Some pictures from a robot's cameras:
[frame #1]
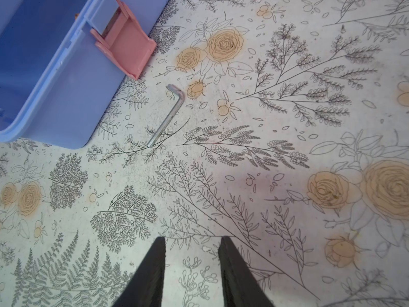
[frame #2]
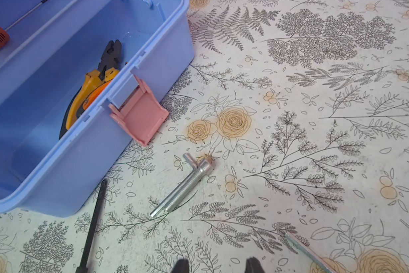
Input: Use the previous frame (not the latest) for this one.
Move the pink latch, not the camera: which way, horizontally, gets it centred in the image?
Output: right
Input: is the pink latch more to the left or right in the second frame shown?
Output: left
